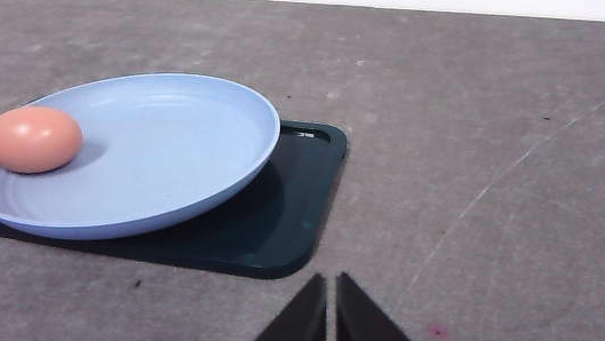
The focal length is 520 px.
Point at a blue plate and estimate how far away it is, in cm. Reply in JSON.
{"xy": [175, 142], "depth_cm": 38.1}
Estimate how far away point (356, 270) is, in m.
0.290
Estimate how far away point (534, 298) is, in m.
0.276
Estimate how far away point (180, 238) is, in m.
0.302
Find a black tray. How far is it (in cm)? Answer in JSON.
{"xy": [259, 235], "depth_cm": 30.7}
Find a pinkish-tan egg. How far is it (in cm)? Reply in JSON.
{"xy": [28, 140], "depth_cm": 32.7}
